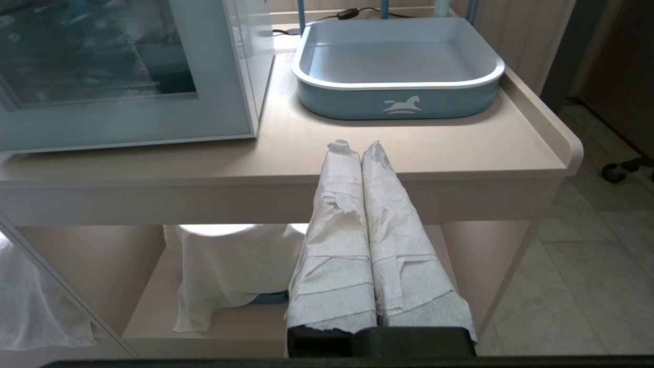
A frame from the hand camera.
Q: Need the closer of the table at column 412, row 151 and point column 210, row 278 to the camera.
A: table at column 412, row 151
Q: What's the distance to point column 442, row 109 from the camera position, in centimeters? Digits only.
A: 52.3
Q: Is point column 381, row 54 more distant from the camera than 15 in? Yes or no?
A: Yes
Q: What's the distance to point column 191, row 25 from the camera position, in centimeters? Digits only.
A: 39.5
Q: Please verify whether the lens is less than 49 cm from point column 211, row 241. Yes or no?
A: No
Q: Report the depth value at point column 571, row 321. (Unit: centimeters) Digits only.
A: 118.8
